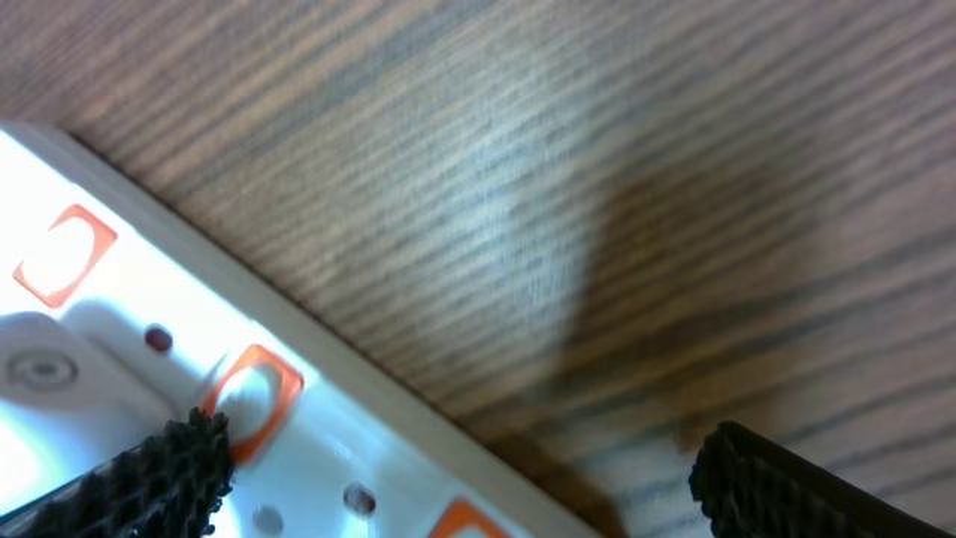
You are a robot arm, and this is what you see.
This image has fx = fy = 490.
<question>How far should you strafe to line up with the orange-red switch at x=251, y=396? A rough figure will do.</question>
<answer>left 5 cm</answer>
